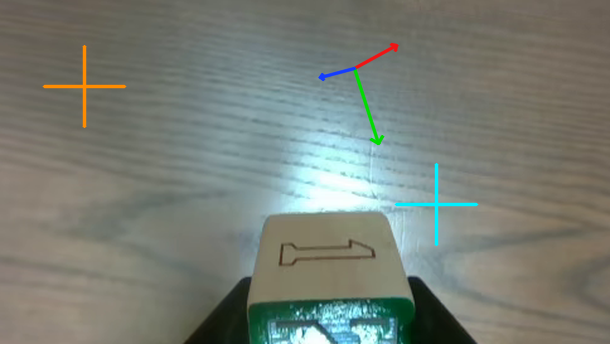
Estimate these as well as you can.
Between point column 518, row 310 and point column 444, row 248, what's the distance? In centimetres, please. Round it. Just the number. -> 8
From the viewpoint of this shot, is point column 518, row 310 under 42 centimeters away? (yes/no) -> Yes
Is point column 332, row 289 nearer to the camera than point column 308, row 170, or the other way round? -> point column 332, row 289
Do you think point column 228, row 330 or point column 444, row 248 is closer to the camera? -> point column 228, row 330
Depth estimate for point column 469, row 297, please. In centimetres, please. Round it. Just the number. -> 27
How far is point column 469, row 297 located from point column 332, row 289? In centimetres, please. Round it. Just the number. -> 23
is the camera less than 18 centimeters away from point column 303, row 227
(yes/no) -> Yes
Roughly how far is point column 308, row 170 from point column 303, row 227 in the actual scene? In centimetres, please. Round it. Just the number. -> 14
